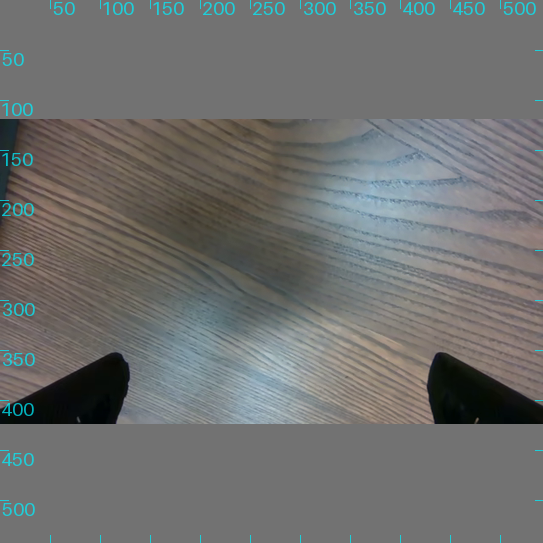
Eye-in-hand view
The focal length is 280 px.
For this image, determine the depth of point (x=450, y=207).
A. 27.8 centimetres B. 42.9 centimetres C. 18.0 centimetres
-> C
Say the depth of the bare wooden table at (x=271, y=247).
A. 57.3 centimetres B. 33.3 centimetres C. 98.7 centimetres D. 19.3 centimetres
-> D
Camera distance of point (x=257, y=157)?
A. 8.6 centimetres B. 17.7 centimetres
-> B
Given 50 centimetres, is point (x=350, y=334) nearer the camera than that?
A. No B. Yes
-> B
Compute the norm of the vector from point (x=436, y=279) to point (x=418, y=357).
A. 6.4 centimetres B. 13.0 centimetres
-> A
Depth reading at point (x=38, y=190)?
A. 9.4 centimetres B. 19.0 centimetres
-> B
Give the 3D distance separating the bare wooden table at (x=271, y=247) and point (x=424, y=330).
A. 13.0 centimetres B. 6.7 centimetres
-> A
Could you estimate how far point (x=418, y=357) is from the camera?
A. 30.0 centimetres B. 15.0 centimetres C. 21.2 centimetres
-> C
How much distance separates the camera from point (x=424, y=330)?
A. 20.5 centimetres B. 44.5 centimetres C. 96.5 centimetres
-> A
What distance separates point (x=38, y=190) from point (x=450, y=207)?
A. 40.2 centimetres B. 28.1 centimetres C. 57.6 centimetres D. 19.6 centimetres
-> B
